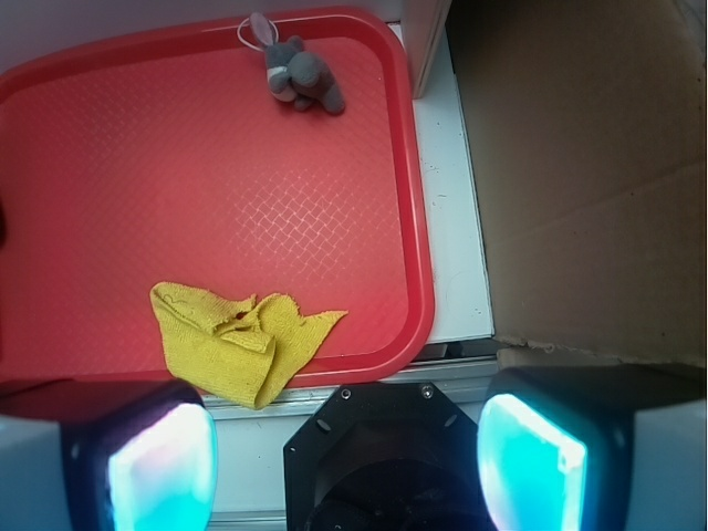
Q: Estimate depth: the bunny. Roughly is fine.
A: approximately 278 mm
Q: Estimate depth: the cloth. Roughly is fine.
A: approximately 294 mm
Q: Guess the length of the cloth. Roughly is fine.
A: approximately 132 mm
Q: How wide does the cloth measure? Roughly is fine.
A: approximately 86 mm
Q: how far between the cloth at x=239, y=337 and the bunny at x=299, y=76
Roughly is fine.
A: approximately 211 mm
